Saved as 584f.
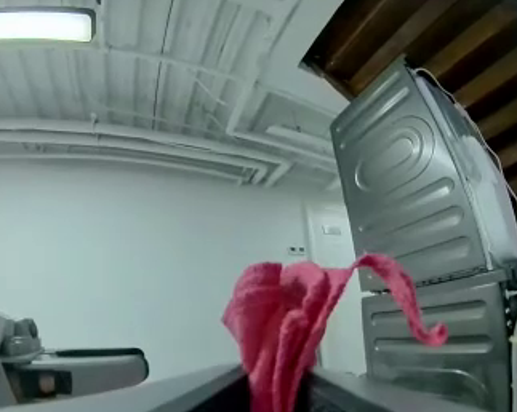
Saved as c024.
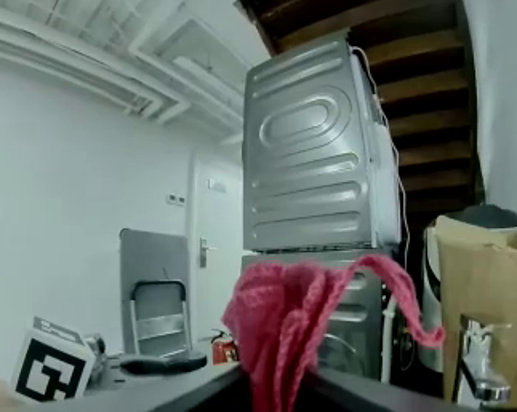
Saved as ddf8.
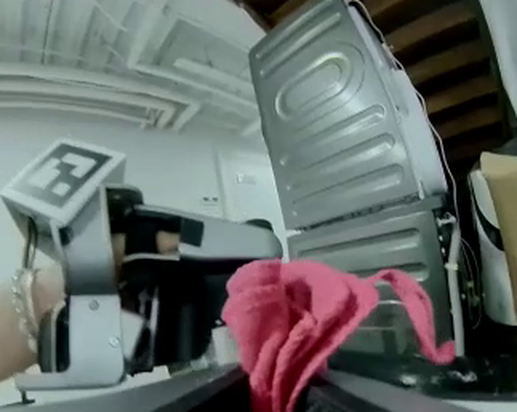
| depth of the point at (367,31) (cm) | 70 |
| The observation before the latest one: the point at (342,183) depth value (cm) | 72 |
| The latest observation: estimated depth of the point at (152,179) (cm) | 209 |
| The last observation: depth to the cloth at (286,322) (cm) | 9 |
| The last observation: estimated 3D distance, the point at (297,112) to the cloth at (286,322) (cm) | 85 |
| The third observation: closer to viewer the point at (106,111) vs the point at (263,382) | point at (263,382) |
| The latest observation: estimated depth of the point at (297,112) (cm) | 84 |
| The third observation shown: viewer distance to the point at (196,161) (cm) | 247 |
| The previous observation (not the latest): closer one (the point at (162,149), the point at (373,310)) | point at (373,310) |
